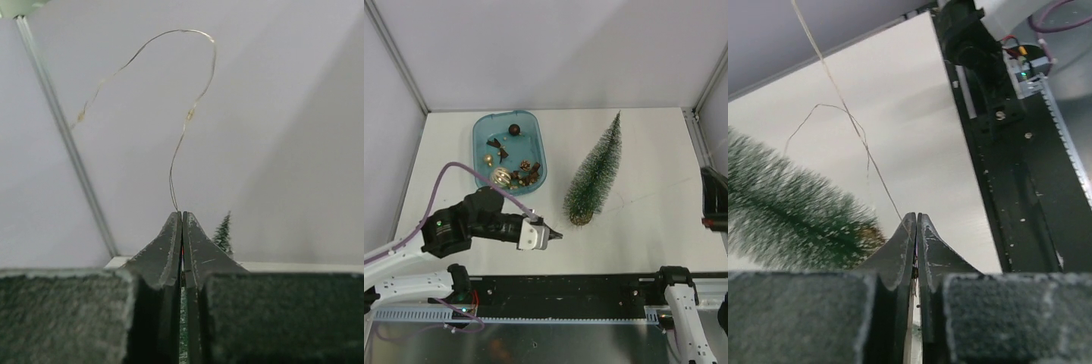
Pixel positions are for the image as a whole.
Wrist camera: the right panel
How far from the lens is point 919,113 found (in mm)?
539

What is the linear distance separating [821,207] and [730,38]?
2.026 ft

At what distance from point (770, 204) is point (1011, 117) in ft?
1.175

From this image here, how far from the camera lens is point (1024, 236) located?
396mm

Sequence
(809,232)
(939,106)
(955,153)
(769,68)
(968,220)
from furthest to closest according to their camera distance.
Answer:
(769,68)
(939,106)
(955,153)
(968,220)
(809,232)

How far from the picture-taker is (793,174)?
0.333 m

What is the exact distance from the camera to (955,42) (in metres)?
0.386

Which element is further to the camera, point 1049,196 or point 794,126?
point 794,126

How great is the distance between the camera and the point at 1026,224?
40.1 centimetres

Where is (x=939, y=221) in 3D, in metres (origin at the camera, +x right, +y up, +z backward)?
(0.046, -0.061, -0.452)

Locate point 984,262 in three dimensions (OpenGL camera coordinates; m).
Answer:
(0.104, -0.112, -0.407)

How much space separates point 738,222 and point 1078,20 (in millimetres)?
579

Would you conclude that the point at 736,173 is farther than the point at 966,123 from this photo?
No

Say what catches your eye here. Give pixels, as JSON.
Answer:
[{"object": "thin wire string", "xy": [848, 114]}]

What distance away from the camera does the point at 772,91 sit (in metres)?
0.721

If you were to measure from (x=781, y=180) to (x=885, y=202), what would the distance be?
0.207 m

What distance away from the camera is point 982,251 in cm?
41.3

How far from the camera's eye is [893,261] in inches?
3.41
